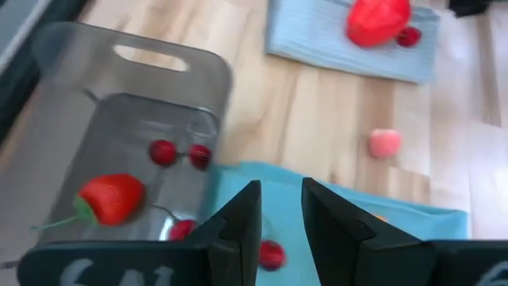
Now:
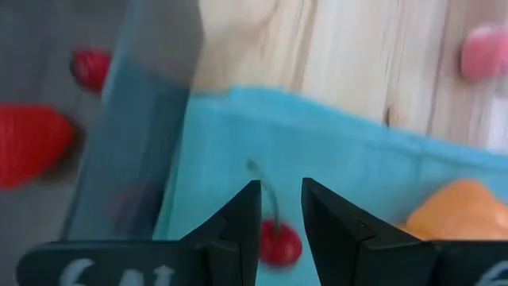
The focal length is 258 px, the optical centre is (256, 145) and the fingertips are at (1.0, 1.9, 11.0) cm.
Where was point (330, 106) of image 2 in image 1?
[299, 173]
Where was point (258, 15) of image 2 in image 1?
[255, 118]
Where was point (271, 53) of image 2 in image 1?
[263, 142]
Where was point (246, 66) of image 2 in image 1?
[249, 150]
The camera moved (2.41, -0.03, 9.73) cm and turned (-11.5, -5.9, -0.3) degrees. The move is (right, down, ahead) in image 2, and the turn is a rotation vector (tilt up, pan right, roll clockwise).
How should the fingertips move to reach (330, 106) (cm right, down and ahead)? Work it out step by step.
Same point in image 1: (299, 173)
Lens distortion: small
Corrected for the turn = (299, 173) rotated by (11.5, 5.9, 0.3) degrees = (327, 121)
Disparity in y = 121 - 106 = 15 px
Pixels from centre = 121 - 145 = -24 px
Depth = (focal length × move down - pixels from centre × move ahead) / disparity = (258 × (-0.03) - (-24) × 9.73) / 15 = (-7.74 - (-233.52)) / 15 = 225.78 / 15 = 15.1 cm
Right of the camera = (x - centre x) × depth / focal length = (330 - 256) × 15.1 / 258 = 4.3 cm
Down from the camera = (y - centre y) × depth / focal length = (106 - 145) × 15.1 / 258 = -2.3 cm
From the fingertips = (right, down, depth) - fingertips = (4.3, -2.3, 15.1) - (1.0, 1.9, 11.0) = (3.3, -4.2, 4.1) cm
Would closing now pinch that exact spot? no
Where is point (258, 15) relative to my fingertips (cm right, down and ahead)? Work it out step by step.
Same point in image 1: (255, 118)
Lens distortion: small
Corrected for the turn = (255, 118) rotated by (11.5, 5.9, 0.3) degrees = (283, 64)
Disparity in y = 64 - 15 = 49 px
Pixels from centre = 64 - 145 = -81 px
Depth = (focal length × move down - pixels from centre × move ahead) / disparity = (258 × (-0.03) - (-81) × 9.73) / 49 = (-7.74 - (-788.13)) / 49 = 780.39 / 49 = 15.9 cm
Right of the camera = (x - centre x) × depth / focal length = (258 - 256) × 15.9 / 258 = 0.1 cm
Down from the camera = (y - centre y) × depth / focal length = (15 - 145) × 15.9 / 258 = -8.0 cm
From the fingertips = (right, down, depth) - fingertips = (0.1, -8.0, 15.9) - (1.0, 1.9, 11.0) = (-0.9, -9.9, 4.9) cm
Would closing now pinch that exact spot? no
